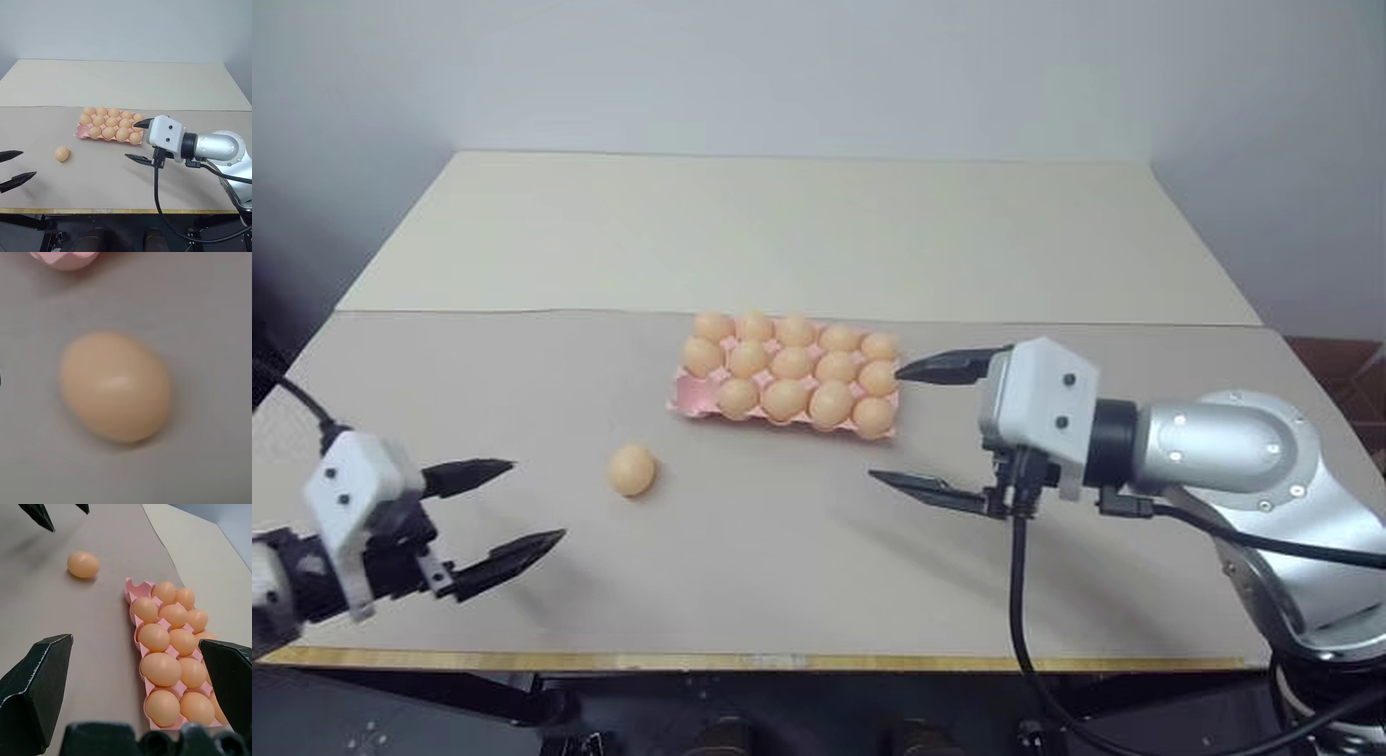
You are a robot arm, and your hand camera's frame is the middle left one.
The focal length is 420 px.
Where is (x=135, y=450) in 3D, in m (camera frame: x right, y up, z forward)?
(0.003, -0.029, 0.166)

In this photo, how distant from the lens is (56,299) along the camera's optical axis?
21.6 centimetres

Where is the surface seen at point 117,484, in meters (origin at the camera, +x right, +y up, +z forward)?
(-0.004, -0.040, 0.159)

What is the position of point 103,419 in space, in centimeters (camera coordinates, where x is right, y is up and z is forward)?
(-0.9, -1.6, 15.5)

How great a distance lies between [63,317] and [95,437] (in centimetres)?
7.0

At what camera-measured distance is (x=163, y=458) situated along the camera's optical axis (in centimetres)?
16.3

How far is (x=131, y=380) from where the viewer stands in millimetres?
149

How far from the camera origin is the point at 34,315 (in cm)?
21.0

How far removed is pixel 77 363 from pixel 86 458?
0.126ft

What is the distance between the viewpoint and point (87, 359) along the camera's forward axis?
154mm

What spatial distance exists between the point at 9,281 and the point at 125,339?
9.7 cm

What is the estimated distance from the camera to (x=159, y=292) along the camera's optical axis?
0.701ft

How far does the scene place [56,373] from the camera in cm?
18.9

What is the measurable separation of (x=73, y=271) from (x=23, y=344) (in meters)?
0.054

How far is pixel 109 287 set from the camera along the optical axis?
218mm

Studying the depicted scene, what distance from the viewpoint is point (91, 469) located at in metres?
0.162

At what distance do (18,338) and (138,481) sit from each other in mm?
93
